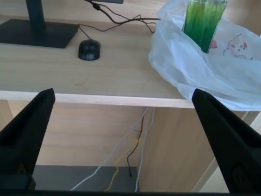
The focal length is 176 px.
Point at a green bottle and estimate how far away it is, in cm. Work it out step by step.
Location: (203, 22)
Edge pixels: (185, 14), (216, 26)
Size in the image = sqrt((216 - 185)^2 + (26 - 14)^2) = 33 px
True size: about 5.8 cm
Distance = focal length * true size / size in the image = 176 * 5.8 / 33 = 30.9 cm
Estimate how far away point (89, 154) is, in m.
1.105
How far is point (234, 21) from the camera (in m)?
0.714
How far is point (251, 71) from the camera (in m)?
0.220
